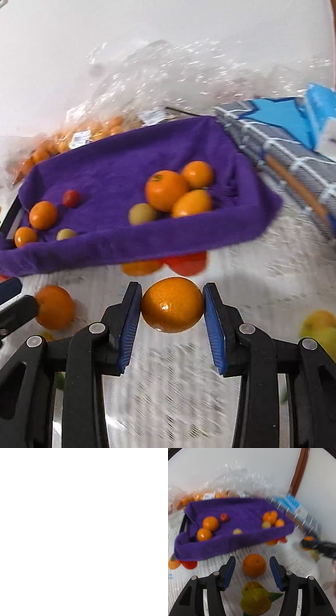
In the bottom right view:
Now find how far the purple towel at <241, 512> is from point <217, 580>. 240 millimetres
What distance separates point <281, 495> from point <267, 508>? 285 millimetres
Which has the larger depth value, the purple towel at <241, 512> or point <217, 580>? The purple towel at <241, 512>
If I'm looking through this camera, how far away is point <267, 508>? 324 millimetres
